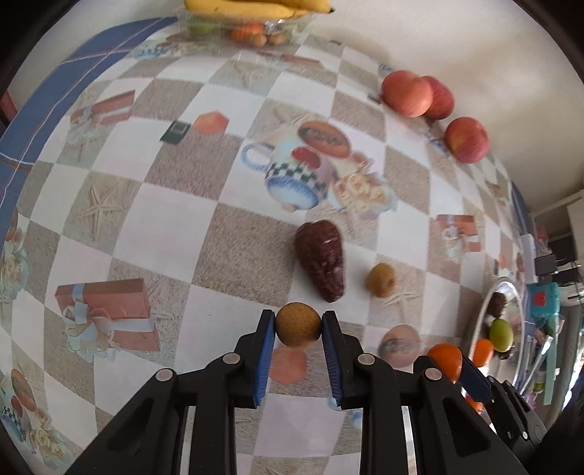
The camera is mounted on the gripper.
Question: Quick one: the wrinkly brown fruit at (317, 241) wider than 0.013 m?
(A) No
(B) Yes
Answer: B

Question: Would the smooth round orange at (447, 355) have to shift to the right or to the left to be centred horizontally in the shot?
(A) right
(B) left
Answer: B

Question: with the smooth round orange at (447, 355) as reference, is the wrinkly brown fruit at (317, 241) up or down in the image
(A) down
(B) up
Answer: B

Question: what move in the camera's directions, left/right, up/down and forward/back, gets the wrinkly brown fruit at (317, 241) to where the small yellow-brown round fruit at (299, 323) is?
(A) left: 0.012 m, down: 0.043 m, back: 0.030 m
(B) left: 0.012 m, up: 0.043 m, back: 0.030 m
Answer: A

